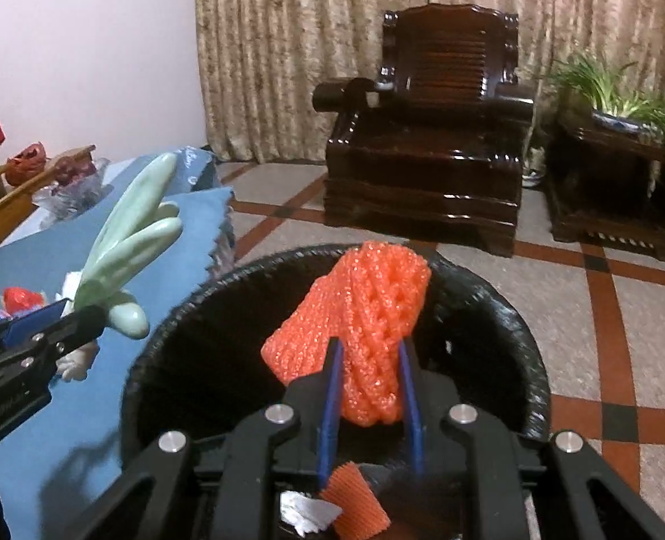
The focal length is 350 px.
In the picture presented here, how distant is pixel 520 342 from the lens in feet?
0.78

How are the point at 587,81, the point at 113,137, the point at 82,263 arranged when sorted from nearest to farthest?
the point at 82,263, the point at 587,81, the point at 113,137

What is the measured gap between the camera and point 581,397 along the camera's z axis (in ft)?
2.14

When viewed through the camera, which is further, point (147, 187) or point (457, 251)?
point (457, 251)

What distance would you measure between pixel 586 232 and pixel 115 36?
2.83 metres

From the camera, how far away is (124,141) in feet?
6.14

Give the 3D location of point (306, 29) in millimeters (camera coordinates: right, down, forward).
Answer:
(-205, -1501, 1823)

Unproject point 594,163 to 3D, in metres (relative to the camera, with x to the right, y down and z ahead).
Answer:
(0.995, -0.413, 1.019)

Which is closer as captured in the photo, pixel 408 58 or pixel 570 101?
pixel 570 101

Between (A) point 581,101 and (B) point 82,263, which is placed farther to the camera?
(A) point 581,101

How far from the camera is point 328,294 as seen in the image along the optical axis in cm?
16.2

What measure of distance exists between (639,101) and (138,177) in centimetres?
161.7

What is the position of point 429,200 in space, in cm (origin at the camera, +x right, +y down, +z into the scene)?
(35.2, -25.6, 123.3)

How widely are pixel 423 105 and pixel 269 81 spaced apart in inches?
45.51

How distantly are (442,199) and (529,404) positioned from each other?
1.10 m

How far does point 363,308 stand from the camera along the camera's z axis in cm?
12.3

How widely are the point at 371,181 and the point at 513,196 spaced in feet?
1.77

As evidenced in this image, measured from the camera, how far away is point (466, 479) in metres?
0.06

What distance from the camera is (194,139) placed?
2.44m

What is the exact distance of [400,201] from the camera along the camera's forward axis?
4.231 ft

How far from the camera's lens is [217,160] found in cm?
263.6

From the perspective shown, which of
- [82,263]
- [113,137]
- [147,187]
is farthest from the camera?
[113,137]
